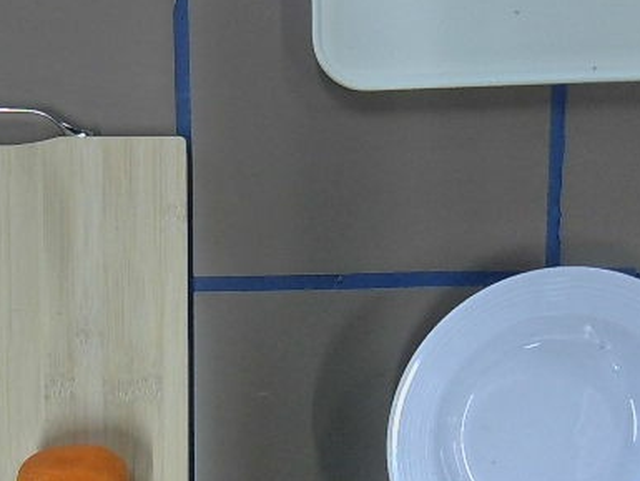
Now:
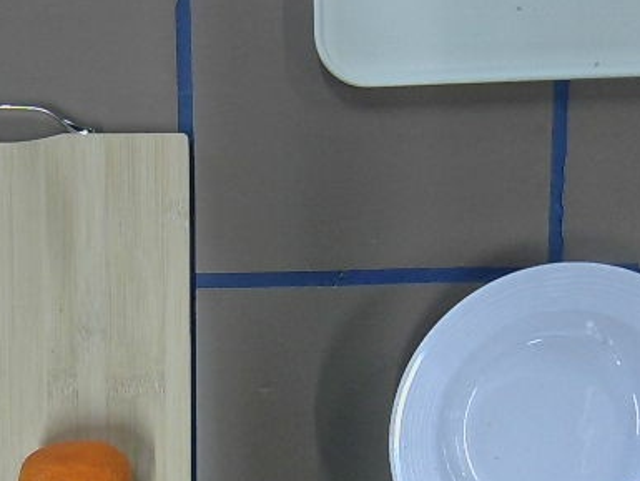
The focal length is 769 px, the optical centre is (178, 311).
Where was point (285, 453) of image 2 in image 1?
[279, 475]
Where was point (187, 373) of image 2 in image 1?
[185, 398]
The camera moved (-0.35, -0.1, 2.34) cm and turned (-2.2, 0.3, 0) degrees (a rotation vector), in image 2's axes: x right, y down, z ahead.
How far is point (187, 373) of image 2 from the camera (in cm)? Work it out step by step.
Same point in image 1: (185, 398)
Lens distortion: small
Without the rotation = (185, 398) rotated by (2.2, -0.3, 0) degrees = (181, 368)
Disparity in x = 181 − 187 = -6 px, too small to triangulate
Depth by eye ≈ 49.4 cm
